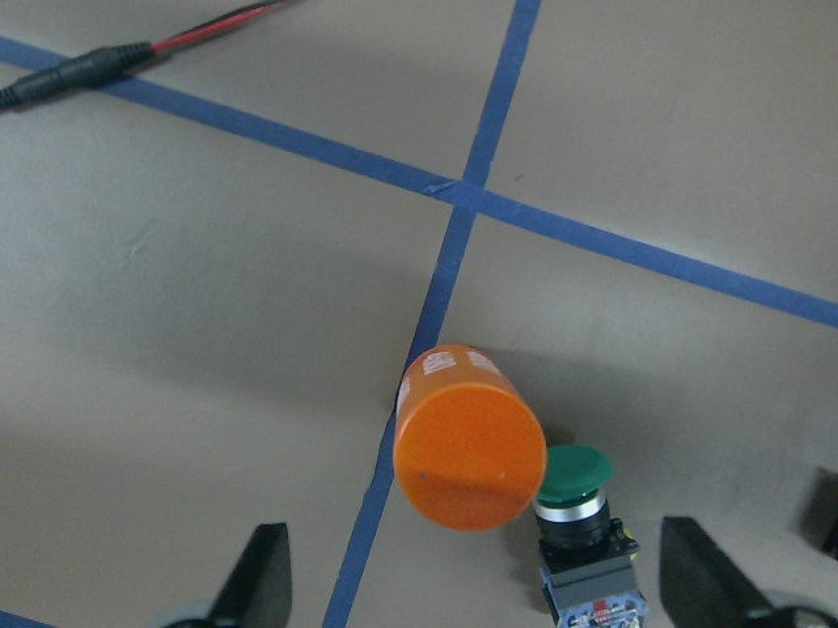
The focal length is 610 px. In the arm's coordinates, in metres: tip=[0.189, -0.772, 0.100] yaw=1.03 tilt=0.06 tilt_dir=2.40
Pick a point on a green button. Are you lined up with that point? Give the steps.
Green button: pixel (580, 470)
Where the gripper would land: (463, 503)
Error right in the picture: about 0.049 m
Error up in the picture: about -0.007 m (measured in the arm's xy plane; from this camera angle, the point appears above the landing spot)
Picture right, in the arm's axes = (cos(yaw), sin(yaw)) = (cos(1.03), sin(1.03)) = (0.515, 0.857)
Picture up, in the arm's axes = (-sin(yaw), cos(yaw)) = (-0.857, 0.515)
Move = error right * picture right + error up * picture up = 0.049 * (0.515, 0.857) + (-0.007) * (-0.857, 0.515) = (0.031, 0.038) m
Goal = tip + move = (0.189, -0.772) + (0.031, 0.038) = (0.220, -0.734) m
Distance to move = sqrt(0.031^2 + 0.038^2) = 0.049 m
Lined up (within 0.02 m)? 0.049 >= 0.02, so no
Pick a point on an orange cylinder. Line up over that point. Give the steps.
Orange cylinder: pixel (469, 448)
Where the gripper would land: (463, 503)
Error right in the picture: about 0.001 m
Error up in the picture: about 0.017 m
Picture right, in the arm's axes = (cos(yaw), sin(yaw)) = (cos(1.03), sin(1.03)) = (0.515, 0.857)
Picture up, in the arm's axes = (-sin(yaw), cos(yaw)) = (-0.857, 0.515)
Move = error right * picture right + error up * picture up = 0.001 * (0.515, 0.857) + 0.017 * (-0.857, 0.515) = (-0.014, 0.010) m
Goal = tip + move = (0.189, -0.772) + (-0.014, 0.010) = (0.175, -0.762) m
Distance to move = sqrt((-0.014)^2 + 0.010^2) = 0.017 m
Lined up before the move (within 0.02 m)? 0.017 < 0.02, so yes
